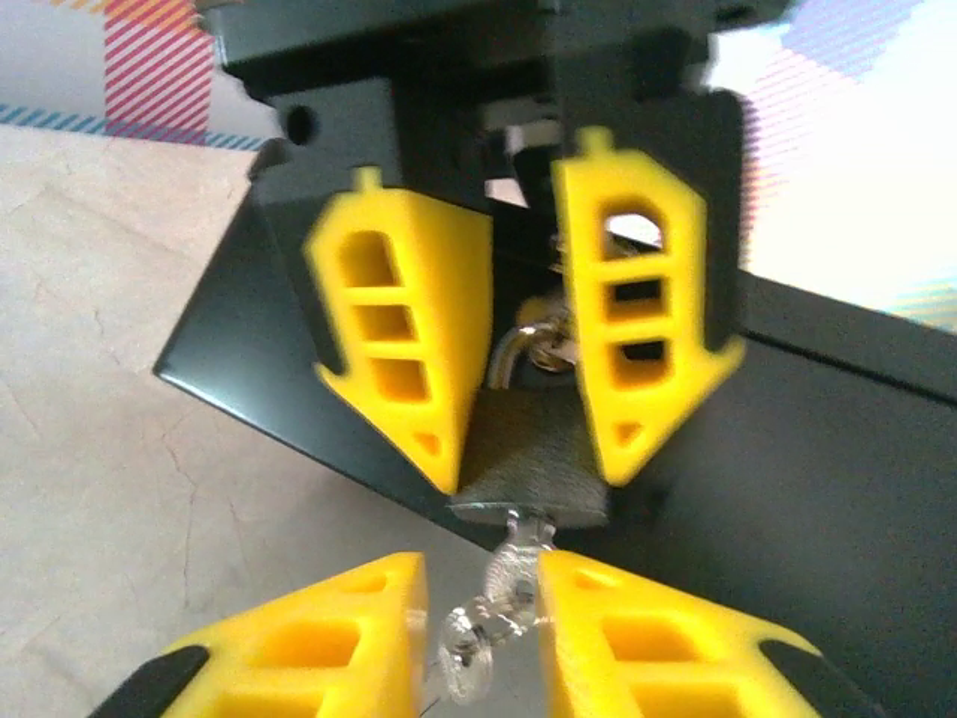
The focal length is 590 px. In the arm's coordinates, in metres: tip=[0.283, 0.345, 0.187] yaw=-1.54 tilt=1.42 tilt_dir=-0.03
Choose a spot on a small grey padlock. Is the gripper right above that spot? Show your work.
Small grey padlock: pixel (534, 437)
Going straight down, the gripper lands at: (449, 628)
Offset right in the image: about 0.009 m
Offset up in the image: about 0.031 m
Image right, in the arm's axes = (cos(yaw), sin(yaw)) = (cos(-1.54), sin(-1.54)) = (0.031, -1.000)
Image up, in the arm's axes = (-sin(yaw), cos(yaw)) = (1.000, 0.031)
Move = offset right * image right + offset up * image up = 0.009 * (0.031, -1.000) + 0.031 * (1.000, 0.031) = (0.031, -0.008) m
Goal = tip + move = (0.283, 0.345) + (0.031, -0.008) = (0.314, 0.337) m
Distance to move = sqrt(0.031^2 + (-0.008)^2) = 0.032 m
Lined up (within 0.02 m)? 0.032 >= 0.02, so no
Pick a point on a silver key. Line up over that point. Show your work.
Silver key: pixel (516, 561)
Going straight down, the gripper lands at: (449, 628)
Offset right in the image: about 0.010 m
Offset up in the image: about 0.012 m
Image right, in the arm's axes = (cos(yaw), sin(yaw)) = (cos(-1.54), sin(-1.54)) = (0.031, -1.000)
Image up, in the arm's axes = (-sin(yaw), cos(yaw)) = (1.000, 0.031)
Move = offset right * image right + offset up * image up = 0.010 * (0.031, -1.000) + 0.012 * (1.000, 0.031) = (0.012, -0.010) m
Goal = tip + move = (0.283, 0.345) + (0.012, -0.010) = (0.295, 0.335) m
Distance to move = sqrt(0.012^2 + (-0.010)^2) = 0.016 m
Lined up before the move (within 0.02 m)? 0.016 < 0.02, so yes
